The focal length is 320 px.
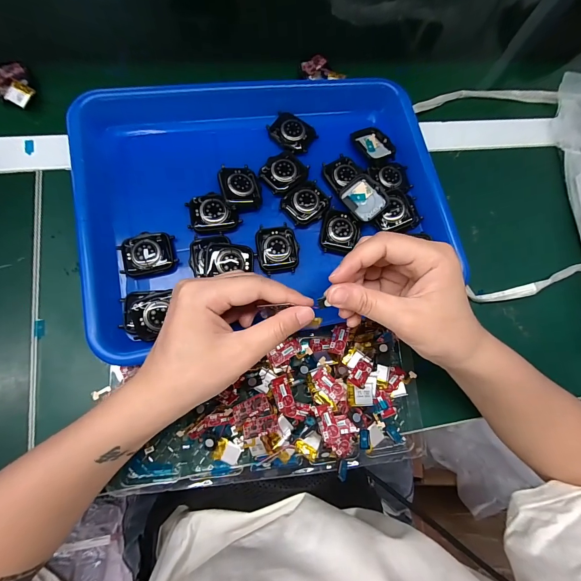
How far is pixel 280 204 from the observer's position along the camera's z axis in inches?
12.06

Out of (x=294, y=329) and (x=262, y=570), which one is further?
(x=262, y=570)

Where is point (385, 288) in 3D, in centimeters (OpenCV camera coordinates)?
(7.5, -0.1, 24.5)

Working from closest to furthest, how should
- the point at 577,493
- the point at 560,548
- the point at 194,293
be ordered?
the point at 194,293 < the point at 560,548 < the point at 577,493

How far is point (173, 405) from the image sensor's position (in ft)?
0.62

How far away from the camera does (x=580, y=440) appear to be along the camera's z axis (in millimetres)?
241

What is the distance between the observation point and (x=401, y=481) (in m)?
0.47

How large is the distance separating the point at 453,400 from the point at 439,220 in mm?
172

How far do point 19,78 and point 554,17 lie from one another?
3.420ft

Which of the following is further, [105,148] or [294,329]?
[105,148]

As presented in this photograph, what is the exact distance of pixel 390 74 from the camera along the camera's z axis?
5.511ft

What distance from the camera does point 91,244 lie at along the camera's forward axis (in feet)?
0.86

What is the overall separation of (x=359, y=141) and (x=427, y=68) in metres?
1.63

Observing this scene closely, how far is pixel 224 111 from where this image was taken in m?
0.35

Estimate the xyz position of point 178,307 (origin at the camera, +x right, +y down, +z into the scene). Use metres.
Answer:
(-0.067, 0.011, 0.193)

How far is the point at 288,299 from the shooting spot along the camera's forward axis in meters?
0.21

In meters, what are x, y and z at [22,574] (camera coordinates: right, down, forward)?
(-0.170, 0.180, 0.202)

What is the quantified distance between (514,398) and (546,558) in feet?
0.36

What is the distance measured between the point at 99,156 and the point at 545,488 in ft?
1.57

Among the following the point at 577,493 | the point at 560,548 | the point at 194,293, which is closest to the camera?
the point at 194,293

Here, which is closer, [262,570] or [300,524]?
[262,570]

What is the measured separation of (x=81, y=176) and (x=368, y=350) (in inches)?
11.25

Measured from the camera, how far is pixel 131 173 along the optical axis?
11.79 inches
